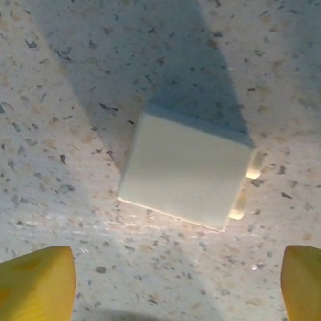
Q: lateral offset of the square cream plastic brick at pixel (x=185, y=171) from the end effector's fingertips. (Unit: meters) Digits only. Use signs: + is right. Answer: 0.003
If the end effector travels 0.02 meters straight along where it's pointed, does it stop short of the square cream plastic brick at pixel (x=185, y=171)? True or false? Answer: true
